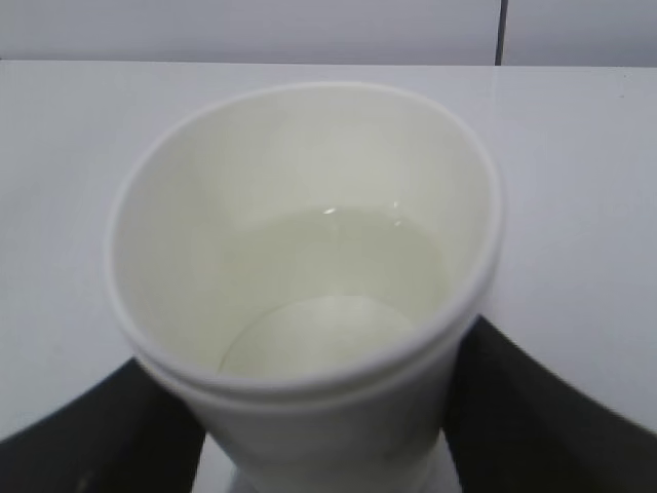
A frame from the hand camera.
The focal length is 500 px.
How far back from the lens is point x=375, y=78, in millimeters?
Close to 314 mm.
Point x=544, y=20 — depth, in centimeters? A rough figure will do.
Estimated at 30 cm.
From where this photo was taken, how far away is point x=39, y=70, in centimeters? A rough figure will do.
Somewhere near 39 cm.
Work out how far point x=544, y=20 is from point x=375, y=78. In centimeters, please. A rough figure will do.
About 11 cm, straight-line.
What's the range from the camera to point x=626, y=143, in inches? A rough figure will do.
Estimated at 9 in.
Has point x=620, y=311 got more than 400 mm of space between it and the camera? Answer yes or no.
no
